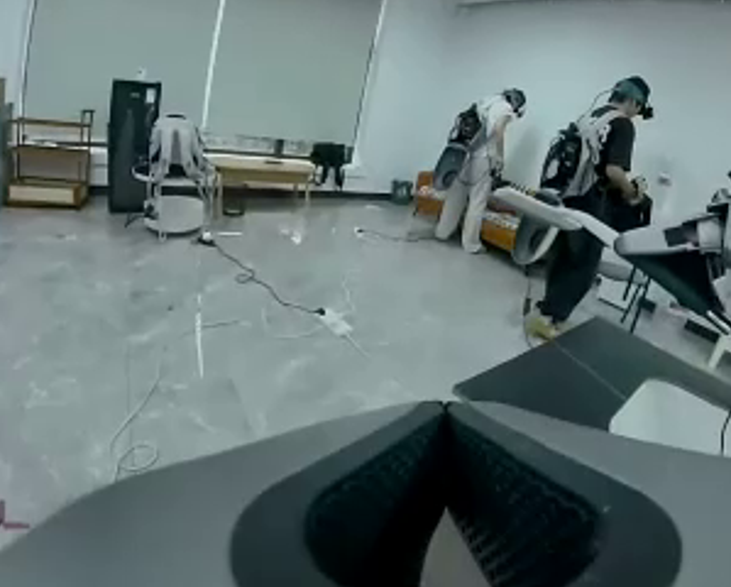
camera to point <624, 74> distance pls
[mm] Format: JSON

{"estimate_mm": 2494}

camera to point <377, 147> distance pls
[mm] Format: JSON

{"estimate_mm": 4733}

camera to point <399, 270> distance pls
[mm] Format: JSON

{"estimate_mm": 2958}

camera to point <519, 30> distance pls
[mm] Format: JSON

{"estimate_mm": 3356}

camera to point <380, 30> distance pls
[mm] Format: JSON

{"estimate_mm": 3896}

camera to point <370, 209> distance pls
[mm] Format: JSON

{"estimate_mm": 4540}

